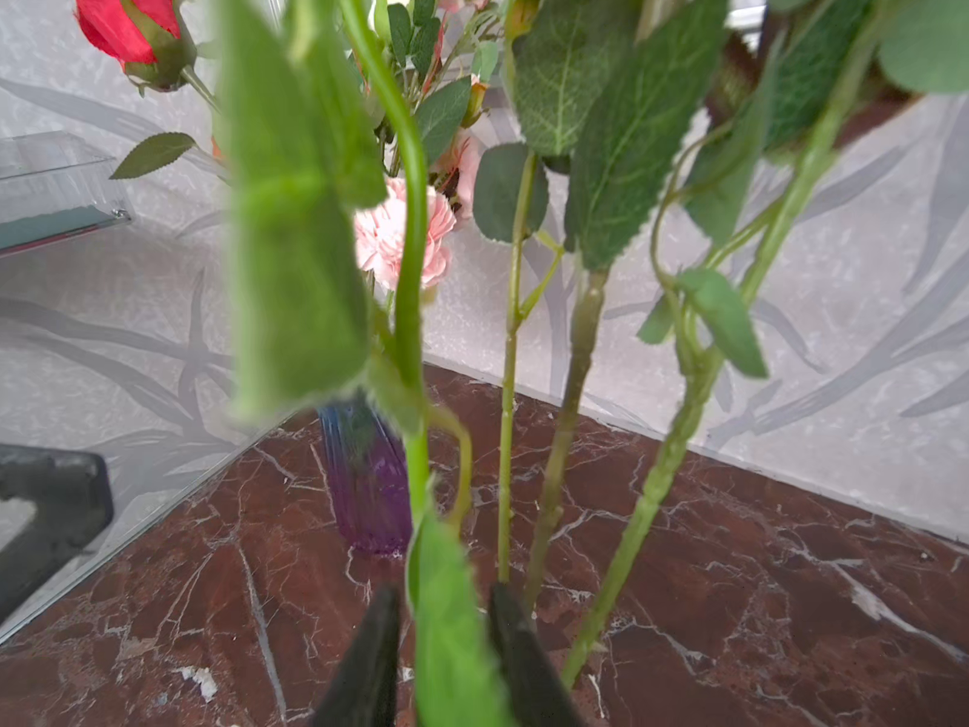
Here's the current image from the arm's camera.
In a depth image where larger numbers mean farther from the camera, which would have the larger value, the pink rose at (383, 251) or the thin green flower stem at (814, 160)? the pink rose
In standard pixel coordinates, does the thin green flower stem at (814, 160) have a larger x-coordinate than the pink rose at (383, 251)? yes
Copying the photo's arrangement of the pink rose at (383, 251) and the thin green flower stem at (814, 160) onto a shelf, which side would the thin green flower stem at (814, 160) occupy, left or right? right
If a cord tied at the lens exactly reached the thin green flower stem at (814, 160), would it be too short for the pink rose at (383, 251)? yes
